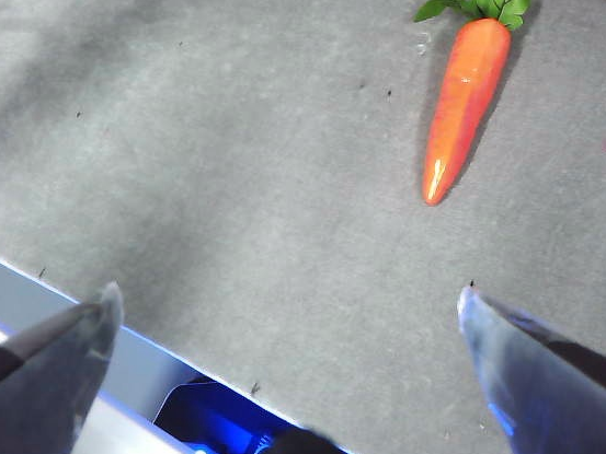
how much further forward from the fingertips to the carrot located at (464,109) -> It's 22.9 cm.
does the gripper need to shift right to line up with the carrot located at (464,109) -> Yes.
